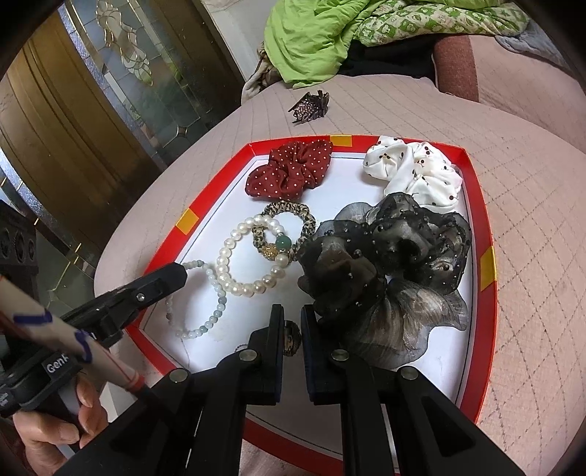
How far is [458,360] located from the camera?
3.51 inches

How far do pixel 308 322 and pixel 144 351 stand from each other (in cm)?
12.8

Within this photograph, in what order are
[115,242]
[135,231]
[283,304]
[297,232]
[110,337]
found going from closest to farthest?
[110,337] < [283,304] < [297,232] < [135,231] < [115,242]

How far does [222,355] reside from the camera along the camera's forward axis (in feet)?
0.455

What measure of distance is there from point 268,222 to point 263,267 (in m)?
0.035

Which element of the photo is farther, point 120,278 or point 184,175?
point 184,175

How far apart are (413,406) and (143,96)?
0.999 metres

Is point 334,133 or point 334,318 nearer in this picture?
point 334,318

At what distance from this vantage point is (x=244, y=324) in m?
0.148

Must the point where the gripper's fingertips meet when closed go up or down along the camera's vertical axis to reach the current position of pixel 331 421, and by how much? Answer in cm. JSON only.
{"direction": "down", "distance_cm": 5.4}

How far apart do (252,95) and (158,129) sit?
38.8 cm

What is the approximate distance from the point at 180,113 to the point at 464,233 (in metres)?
0.990

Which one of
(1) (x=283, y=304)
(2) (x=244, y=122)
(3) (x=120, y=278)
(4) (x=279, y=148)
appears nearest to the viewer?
(1) (x=283, y=304)

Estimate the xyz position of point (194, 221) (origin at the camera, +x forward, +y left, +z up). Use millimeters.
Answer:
(225, 101, 34)

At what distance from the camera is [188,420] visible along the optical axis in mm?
51

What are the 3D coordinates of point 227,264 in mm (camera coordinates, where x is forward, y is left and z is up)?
(182, 51, -10)

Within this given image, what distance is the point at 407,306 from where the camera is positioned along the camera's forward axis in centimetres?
8.9

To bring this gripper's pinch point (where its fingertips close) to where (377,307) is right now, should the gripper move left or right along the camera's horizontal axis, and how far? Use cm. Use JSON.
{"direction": "right", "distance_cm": 3.8}

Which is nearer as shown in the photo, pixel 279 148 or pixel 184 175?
pixel 279 148

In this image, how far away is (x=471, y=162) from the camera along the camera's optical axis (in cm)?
13.6

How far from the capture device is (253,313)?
0.150m

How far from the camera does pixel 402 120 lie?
25.8 cm

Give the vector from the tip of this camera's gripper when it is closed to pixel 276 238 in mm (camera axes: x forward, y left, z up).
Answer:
(34, 10, 47)

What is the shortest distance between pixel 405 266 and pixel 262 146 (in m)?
0.238

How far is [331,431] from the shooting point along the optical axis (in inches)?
3.60

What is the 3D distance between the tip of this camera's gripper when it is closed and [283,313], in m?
0.020

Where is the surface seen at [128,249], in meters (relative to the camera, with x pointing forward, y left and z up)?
(0.299, 0.260, 0.006)
